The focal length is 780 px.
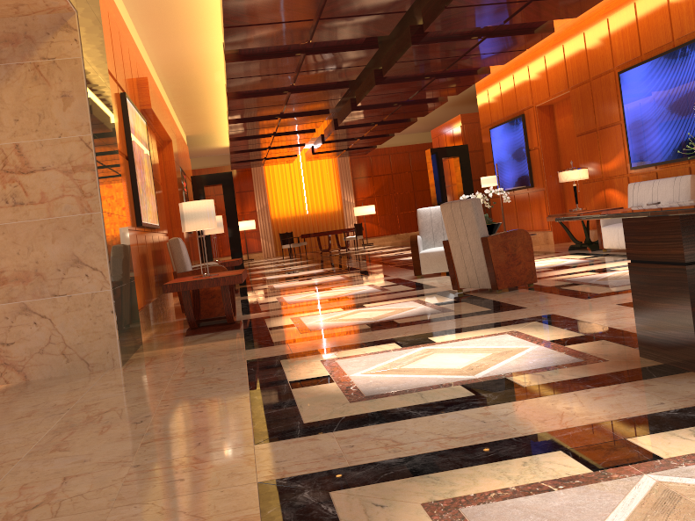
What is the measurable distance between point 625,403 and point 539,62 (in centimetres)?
1199

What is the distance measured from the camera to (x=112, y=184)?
259 inches

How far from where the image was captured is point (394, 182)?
31.0 m

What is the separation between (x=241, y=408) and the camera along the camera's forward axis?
13.1 feet

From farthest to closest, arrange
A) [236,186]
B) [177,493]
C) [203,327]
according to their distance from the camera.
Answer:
[236,186]
[203,327]
[177,493]

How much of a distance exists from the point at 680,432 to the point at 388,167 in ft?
93.7

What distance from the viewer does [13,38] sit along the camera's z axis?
5.81 meters

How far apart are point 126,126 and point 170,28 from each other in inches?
158

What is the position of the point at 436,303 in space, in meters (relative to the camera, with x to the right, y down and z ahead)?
(0.85, 0.41, 7.51)

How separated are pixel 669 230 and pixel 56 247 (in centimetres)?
436

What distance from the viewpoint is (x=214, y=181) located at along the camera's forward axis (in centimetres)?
1857

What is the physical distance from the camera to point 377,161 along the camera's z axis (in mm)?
30850

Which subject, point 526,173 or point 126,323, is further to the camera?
point 526,173

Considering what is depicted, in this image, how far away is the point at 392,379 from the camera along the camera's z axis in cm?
424

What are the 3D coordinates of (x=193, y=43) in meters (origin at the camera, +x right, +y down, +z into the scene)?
(-2.55, -3.60, 12.78)

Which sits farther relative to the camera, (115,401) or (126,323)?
(126,323)

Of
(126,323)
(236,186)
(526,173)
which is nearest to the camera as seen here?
(126,323)

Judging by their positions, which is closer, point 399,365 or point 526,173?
point 399,365

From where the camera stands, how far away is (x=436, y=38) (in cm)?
1100

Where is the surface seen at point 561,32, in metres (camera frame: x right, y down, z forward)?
(3.65, -3.90, 13.13)

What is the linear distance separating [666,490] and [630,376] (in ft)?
4.74

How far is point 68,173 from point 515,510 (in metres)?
4.70

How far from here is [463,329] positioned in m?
5.64
